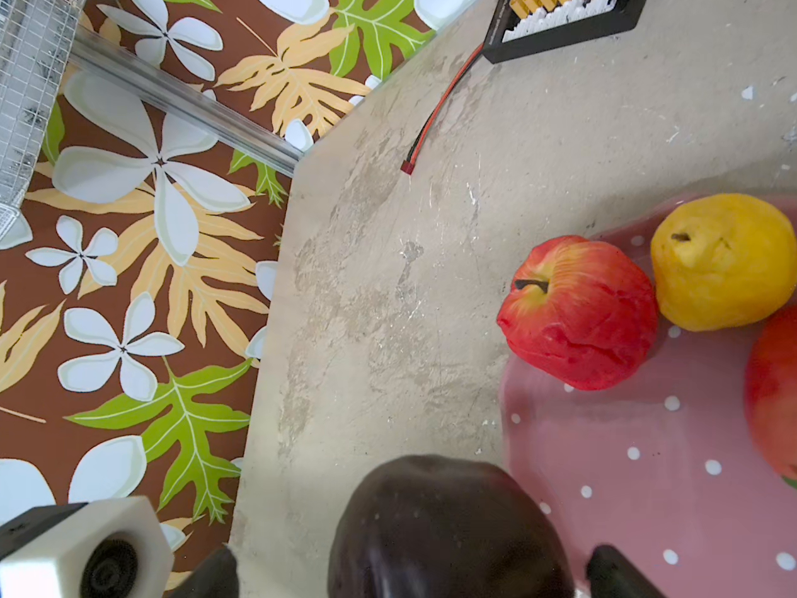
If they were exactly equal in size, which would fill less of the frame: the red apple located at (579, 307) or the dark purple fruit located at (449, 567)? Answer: The red apple
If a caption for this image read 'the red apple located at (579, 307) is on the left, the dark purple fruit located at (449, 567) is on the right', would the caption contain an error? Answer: Yes
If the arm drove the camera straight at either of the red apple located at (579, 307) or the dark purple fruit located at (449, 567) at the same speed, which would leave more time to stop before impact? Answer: The red apple
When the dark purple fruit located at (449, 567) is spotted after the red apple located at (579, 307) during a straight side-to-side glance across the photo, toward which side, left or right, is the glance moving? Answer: Left
